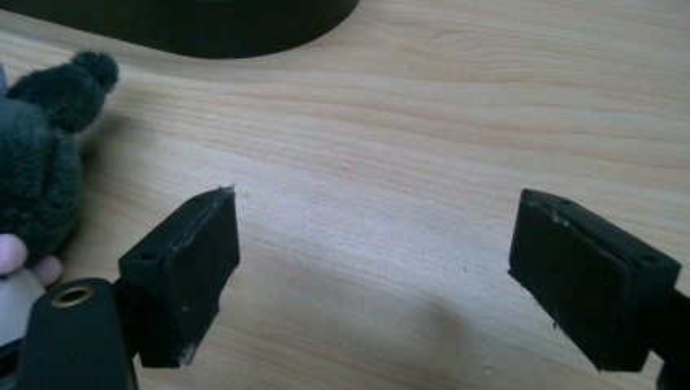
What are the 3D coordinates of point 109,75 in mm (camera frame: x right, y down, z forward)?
(-90, -46, 134)

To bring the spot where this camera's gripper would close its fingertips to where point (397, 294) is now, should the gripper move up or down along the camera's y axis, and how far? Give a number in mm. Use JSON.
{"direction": "down", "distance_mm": 27}

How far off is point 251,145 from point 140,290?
93 millimetres

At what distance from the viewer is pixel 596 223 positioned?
2.85 inches

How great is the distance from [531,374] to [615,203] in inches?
3.17

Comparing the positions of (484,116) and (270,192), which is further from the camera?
(484,116)

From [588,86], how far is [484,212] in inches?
3.87

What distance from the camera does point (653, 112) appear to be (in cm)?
16.8

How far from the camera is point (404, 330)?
11.4 centimetres

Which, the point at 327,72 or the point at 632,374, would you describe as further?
the point at 327,72

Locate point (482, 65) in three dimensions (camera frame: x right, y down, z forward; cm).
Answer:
(7.0, -6.6, 17.9)

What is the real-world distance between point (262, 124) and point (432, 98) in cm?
7.9

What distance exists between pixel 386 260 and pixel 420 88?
0.291 feet

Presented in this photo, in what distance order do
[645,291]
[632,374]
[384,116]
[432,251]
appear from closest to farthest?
[645,291] → [632,374] → [432,251] → [384,116]

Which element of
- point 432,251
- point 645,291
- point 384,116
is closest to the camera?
point 645,291

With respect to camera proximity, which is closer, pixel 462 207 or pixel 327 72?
pixel 462 207

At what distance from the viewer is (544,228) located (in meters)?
0.080

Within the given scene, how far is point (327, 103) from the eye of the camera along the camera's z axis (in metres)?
0.161

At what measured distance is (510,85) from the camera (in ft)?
0.568

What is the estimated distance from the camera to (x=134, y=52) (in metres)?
0.172

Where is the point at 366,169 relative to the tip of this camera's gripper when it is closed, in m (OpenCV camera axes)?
(0.000, -0.017, 0.032)

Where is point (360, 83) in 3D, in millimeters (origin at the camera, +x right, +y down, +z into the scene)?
(8, -53, 169)

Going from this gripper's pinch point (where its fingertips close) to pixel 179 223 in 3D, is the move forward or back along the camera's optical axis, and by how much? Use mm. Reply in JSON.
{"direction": "back", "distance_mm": 37}

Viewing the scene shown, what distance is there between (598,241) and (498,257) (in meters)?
0.063

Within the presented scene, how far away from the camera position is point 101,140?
0.145 meters

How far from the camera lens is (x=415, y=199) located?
0.139 m

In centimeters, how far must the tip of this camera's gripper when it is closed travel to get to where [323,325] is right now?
3.9
